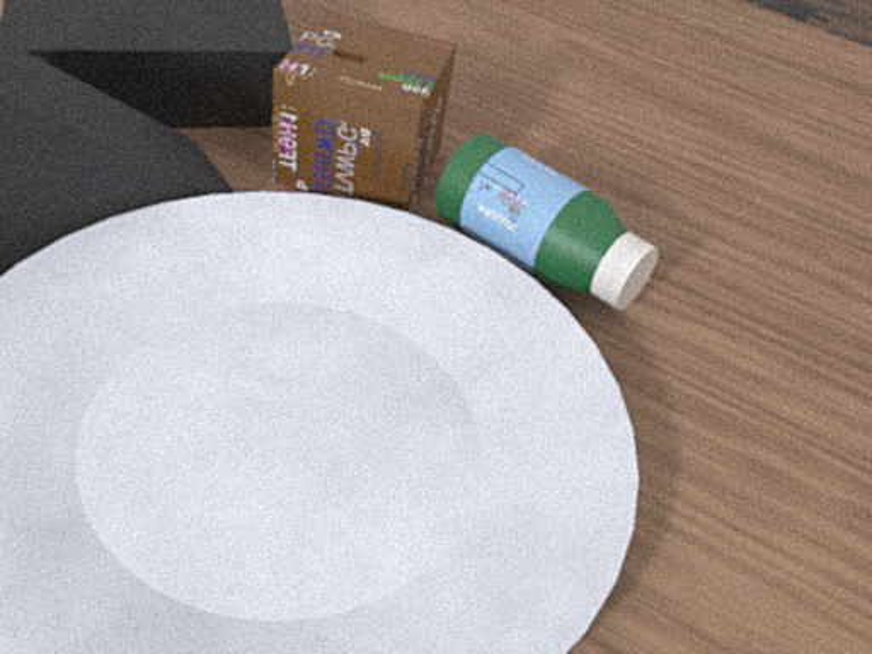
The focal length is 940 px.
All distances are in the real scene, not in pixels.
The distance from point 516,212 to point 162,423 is 16.8 cm.
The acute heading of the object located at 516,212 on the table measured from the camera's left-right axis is 40°.
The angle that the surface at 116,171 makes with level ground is 90°.
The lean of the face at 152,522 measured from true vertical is 90°.
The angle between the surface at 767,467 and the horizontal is 0°.
